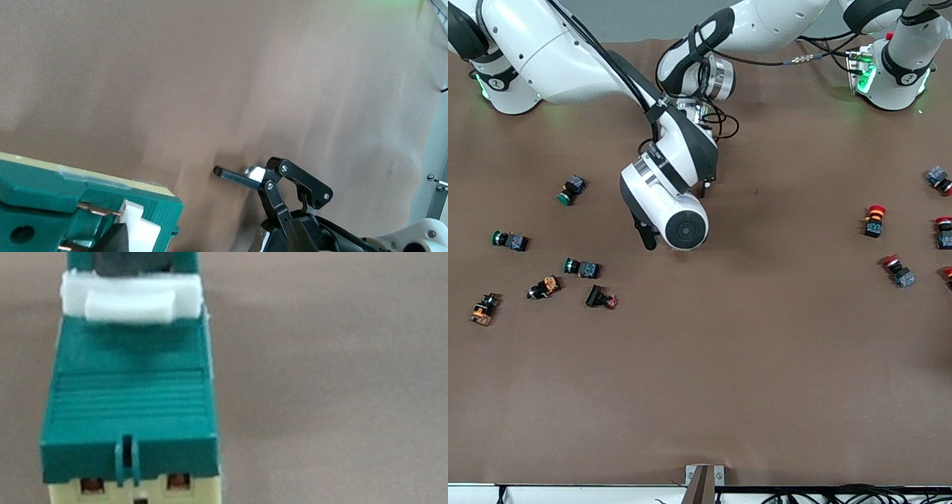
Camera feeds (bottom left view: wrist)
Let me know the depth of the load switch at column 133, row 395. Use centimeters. Roughly 17.0cm
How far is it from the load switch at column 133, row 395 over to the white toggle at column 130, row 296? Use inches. Roughly 1.1in
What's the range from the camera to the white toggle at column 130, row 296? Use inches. Roughly 7.1in
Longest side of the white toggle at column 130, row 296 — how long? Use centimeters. Roughly 4.0cm
